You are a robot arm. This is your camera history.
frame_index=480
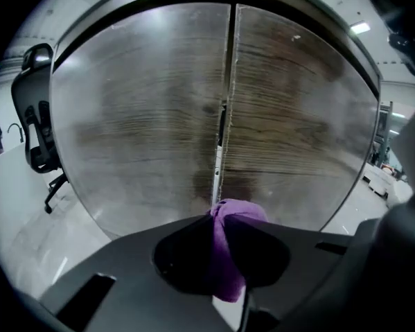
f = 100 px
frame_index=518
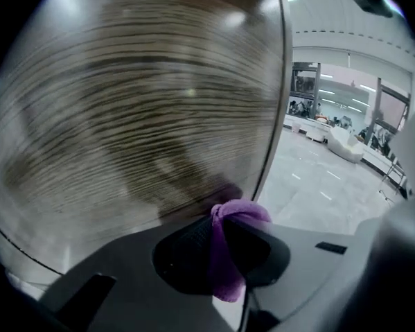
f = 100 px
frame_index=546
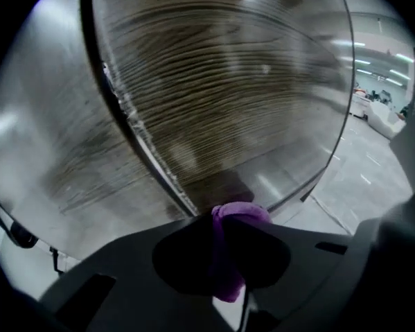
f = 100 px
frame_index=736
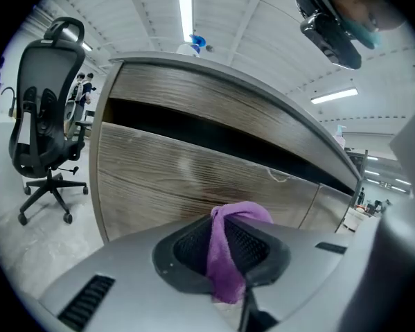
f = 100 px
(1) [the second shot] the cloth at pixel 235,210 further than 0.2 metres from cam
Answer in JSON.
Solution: {"value": false}
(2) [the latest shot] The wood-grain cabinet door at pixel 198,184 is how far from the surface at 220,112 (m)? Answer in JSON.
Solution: {"value_m": 0.083}
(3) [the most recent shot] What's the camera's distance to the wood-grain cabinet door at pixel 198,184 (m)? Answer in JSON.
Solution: {"value_m": 0.118}
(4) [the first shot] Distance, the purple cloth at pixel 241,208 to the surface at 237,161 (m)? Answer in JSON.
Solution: {"value_m": 0.052}
